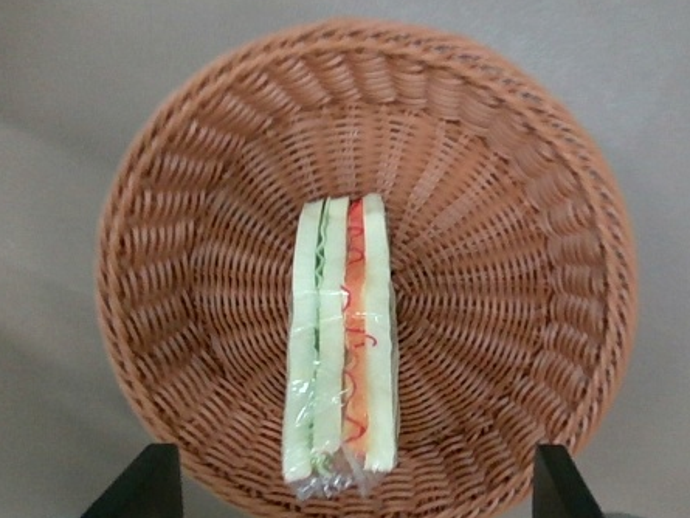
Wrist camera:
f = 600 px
- further back: pixel <48, 231> or pixel <514, 171>: pixel <48, 231>
- deeper object, pixel <399, 203> vs pixel <393, 448>: pixel <399, 203>
- estimated 3D distance, pixel <514, 171> to pixel <399, 203> (cm): 6.9
- dist pixel <220, 146> to pixel <48, 231> (cm): 13.6
- pixel <645, 323> depth estimate (cm): 36.0
- pixel <459, 211> distance from viewpoint (cm): 35.0
